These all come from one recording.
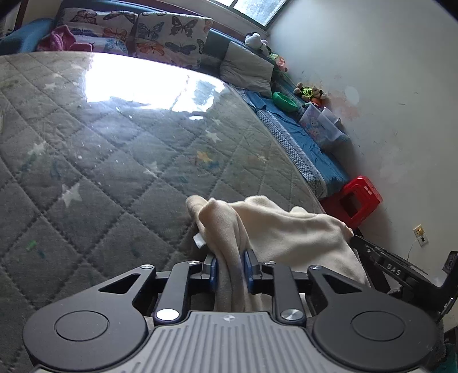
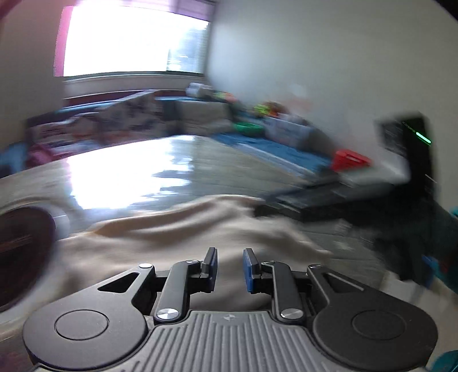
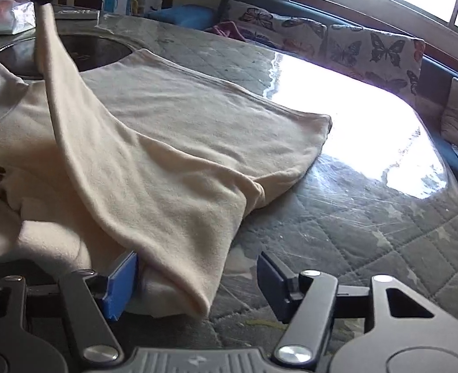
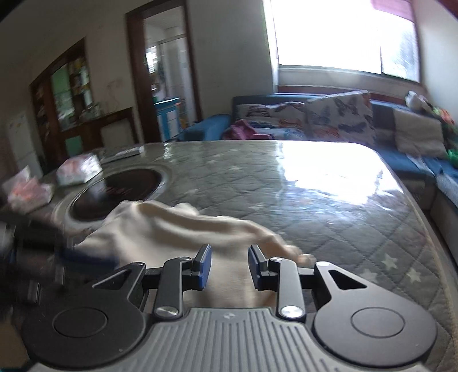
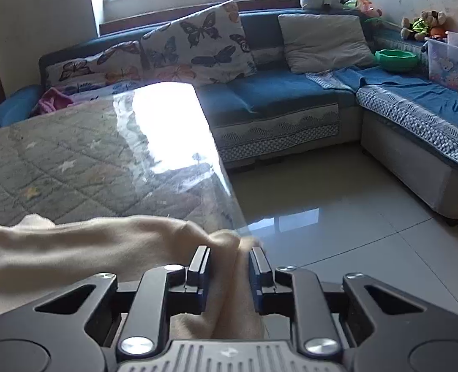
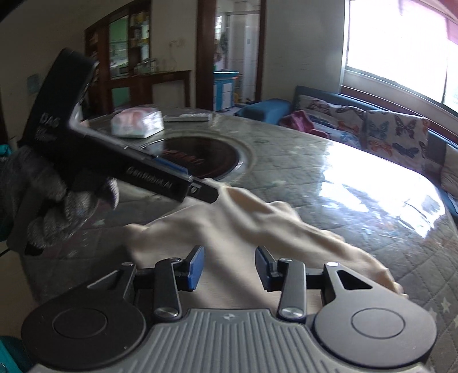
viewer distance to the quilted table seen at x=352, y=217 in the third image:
26.1 cm
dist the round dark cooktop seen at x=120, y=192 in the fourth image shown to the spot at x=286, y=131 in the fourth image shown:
146.8 cm
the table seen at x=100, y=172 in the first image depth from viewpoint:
17.1 cm
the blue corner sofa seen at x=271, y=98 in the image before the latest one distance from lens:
143.0 cm
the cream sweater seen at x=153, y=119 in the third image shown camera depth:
30.1 cm
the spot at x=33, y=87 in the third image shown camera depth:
27.6 cm
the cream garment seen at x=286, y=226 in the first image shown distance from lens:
21.1 cm
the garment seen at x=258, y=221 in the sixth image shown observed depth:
24.1 cm
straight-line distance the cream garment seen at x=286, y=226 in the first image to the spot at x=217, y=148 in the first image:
14.9 cm
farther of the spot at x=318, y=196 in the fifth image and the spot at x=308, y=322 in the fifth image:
The spot at x=318, y=196 in the fifth image
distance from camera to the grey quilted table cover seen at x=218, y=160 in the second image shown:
52.5 cm
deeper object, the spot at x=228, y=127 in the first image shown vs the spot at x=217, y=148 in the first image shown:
The spot at x=228, y=127 in the first image shown
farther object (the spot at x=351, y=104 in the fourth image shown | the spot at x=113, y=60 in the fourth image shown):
The spot at x=113, y=60 in the fourth image shown
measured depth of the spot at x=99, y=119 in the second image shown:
144.8 cm
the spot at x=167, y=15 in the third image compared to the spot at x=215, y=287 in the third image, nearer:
The spot at x=215, y=287 in the third image
